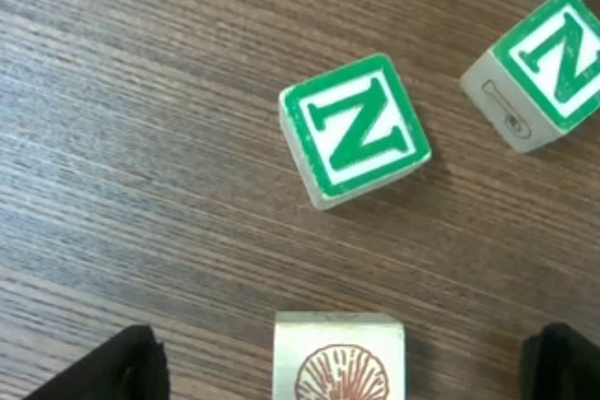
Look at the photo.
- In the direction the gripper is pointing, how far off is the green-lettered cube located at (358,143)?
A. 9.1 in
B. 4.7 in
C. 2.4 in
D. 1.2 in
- C
